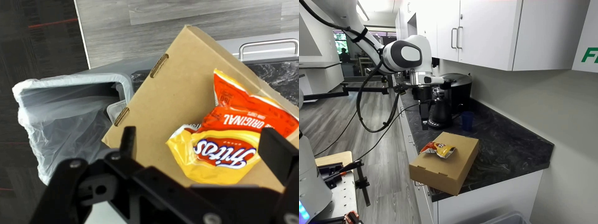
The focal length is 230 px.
By my estimate, the bin at 79,78 is 616 millimetres from the camera.
By my estimate, point 84,49 is 1370 millimetres from the camera.
By my estimate, the white plastic liner at 24,115 is 705 millimetres from the camera.
By my estimate, point 199,148 is 269 millimetres from the camera.
